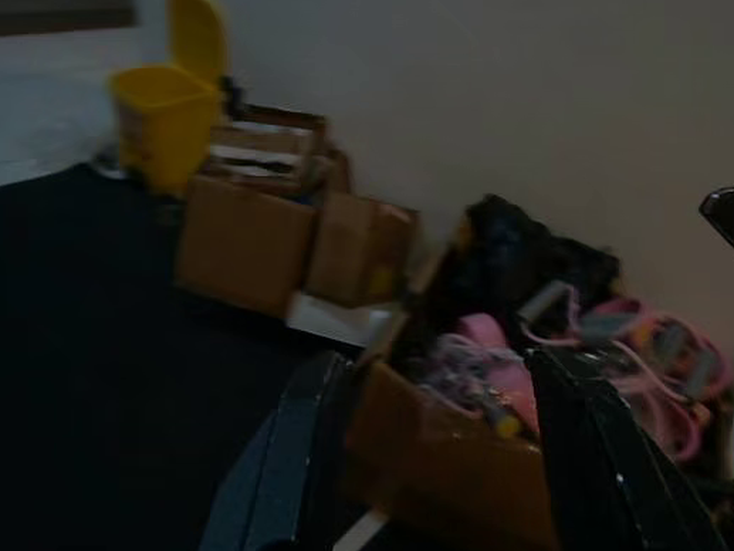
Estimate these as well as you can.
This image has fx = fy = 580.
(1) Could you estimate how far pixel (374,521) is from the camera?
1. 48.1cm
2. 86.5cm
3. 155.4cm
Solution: 2. 86.5cm
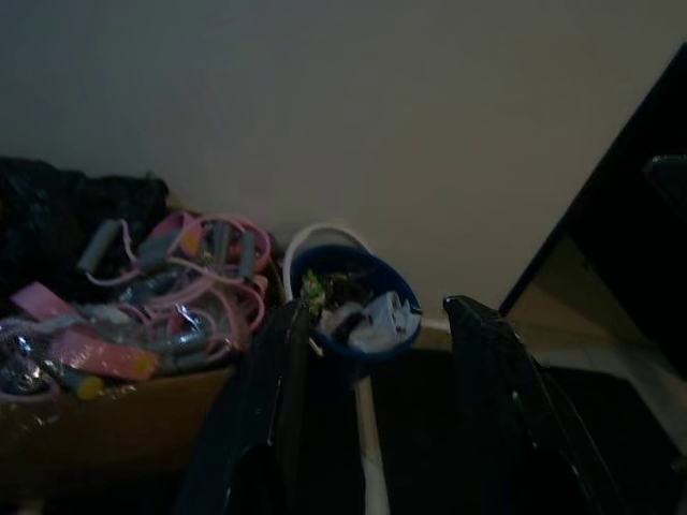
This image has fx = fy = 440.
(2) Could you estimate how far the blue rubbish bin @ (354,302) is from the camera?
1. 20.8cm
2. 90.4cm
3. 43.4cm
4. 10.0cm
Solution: 2. 90.4cm
